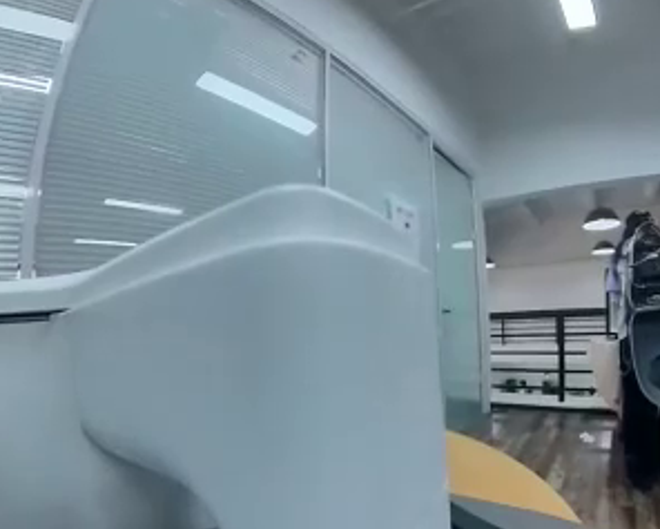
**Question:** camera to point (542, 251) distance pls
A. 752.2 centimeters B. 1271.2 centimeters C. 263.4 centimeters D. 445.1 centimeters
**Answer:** D.

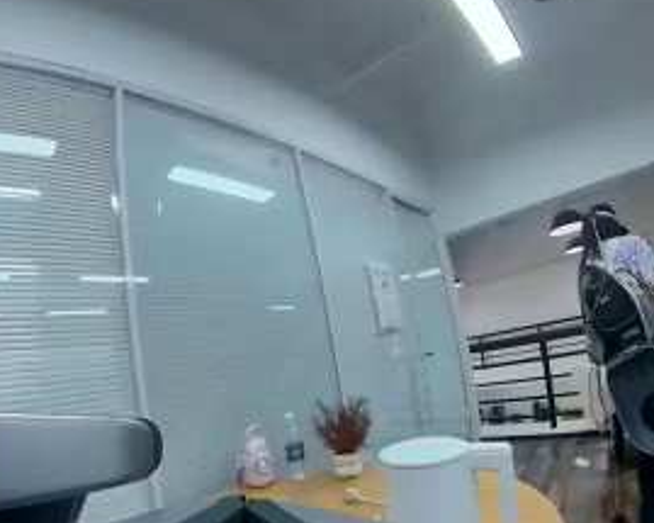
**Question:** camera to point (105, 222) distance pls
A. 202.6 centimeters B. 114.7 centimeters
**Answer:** B.

